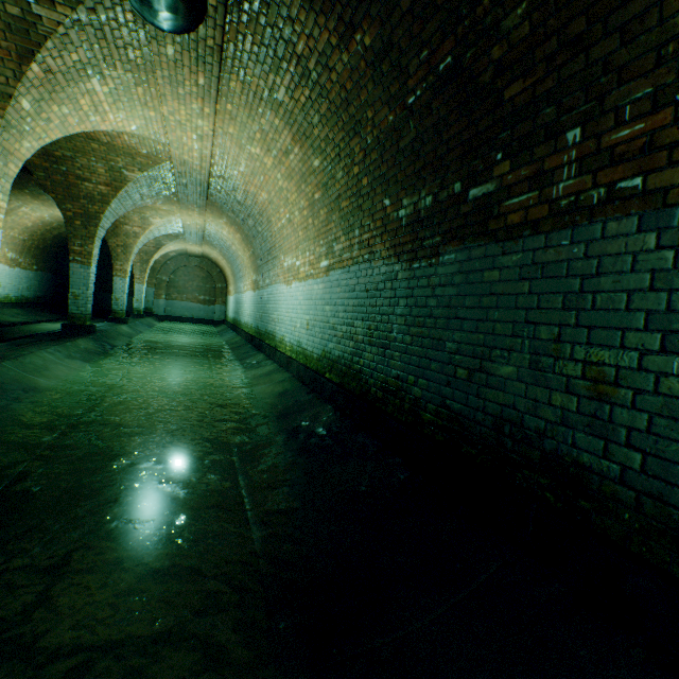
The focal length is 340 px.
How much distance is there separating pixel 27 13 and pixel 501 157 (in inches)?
204

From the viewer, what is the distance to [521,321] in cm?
218

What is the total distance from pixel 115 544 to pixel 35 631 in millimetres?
615

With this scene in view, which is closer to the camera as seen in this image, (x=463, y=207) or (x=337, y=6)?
(x=463, y=207)

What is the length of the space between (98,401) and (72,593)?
12.2 ft

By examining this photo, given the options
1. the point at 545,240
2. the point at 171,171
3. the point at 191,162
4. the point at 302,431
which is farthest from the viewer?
the point at 171,171

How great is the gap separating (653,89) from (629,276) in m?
0.86

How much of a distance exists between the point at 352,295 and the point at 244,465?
2.47 m

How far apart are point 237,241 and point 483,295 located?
12.5m

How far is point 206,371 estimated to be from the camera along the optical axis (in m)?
8.23

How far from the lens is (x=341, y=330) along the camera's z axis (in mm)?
4855

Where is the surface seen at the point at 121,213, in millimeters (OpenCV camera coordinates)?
(-6286, -3625, 9789)

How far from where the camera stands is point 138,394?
5699 mm

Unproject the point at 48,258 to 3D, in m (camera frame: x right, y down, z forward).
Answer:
(-15.74, -4.39, 18.34)

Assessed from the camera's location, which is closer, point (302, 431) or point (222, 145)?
point (302, 431)

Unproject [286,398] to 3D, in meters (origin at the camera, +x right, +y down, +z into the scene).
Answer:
(-0.82, 0.92, 5.32)

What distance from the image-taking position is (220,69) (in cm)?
452

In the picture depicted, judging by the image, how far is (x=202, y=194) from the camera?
9.77 m

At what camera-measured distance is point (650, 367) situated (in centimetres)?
155

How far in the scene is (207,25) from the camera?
383cm

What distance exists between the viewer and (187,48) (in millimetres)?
4203

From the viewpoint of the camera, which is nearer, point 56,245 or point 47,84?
point 47,84

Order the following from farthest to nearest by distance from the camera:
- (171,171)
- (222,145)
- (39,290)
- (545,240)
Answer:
(39,290), (171,171), (222,145), (545,240)
